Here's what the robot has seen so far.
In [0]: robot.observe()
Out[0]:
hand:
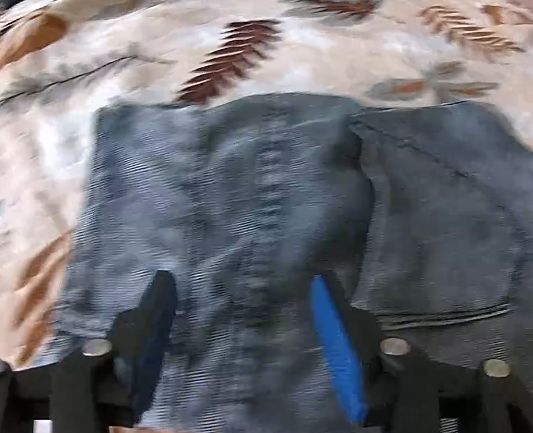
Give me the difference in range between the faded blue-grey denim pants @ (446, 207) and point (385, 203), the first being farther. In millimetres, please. 26 mm
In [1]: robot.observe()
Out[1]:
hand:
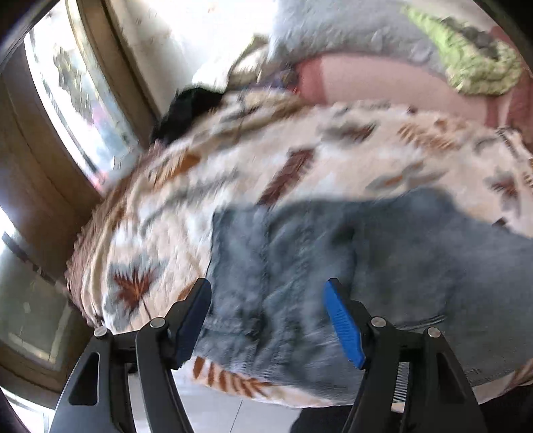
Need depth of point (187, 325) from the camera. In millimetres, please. 70 mm
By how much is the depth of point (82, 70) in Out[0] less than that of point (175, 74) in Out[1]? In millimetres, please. 593 mm
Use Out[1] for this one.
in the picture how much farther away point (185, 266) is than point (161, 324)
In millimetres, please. 179 mm
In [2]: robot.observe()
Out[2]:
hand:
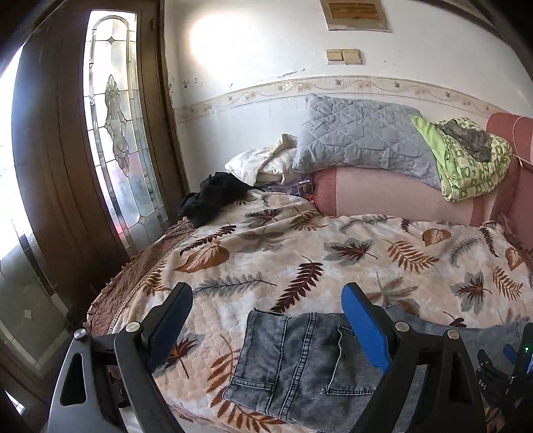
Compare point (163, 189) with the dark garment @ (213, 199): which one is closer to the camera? The dark garment @ (213, 199)
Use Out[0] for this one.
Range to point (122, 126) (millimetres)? 184 mm
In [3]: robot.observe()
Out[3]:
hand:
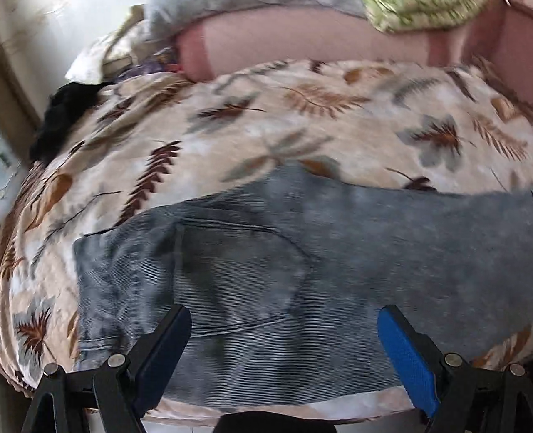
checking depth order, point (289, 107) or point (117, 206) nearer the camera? Point (117, 206)
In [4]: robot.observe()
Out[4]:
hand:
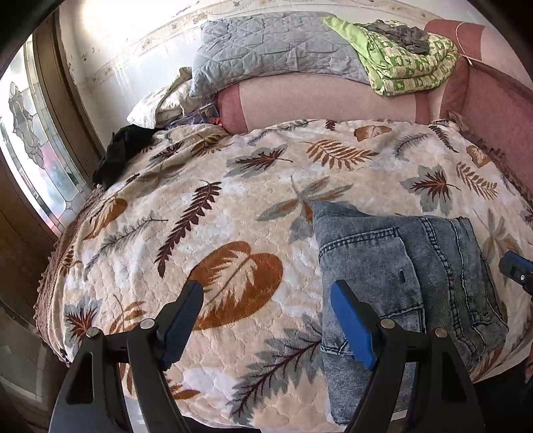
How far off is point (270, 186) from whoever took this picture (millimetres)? 363 mm
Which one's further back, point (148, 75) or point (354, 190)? Point (148, 75)
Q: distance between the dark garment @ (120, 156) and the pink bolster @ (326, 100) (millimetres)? 737 mm
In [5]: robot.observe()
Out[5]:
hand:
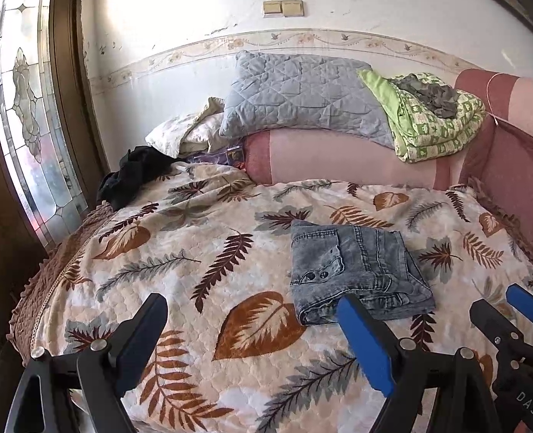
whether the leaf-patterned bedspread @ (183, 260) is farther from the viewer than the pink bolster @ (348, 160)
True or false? False
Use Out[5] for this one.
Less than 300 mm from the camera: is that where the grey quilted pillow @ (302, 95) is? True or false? False
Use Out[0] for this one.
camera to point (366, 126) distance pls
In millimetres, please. 200 mm
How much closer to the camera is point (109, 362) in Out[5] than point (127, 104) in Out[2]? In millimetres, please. 699 mm
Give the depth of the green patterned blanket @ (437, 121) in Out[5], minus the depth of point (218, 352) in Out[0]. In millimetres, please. 414 mm
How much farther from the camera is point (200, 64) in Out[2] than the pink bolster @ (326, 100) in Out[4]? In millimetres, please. 380 mm
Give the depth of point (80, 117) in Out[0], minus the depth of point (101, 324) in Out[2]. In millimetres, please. -105 mm
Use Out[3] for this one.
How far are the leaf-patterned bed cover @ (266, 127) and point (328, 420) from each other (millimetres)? 405 mm
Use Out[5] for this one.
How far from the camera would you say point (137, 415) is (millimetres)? 196 mm
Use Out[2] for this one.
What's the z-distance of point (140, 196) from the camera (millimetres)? 957 mm
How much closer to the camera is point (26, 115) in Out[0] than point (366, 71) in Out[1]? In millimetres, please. 214 mm
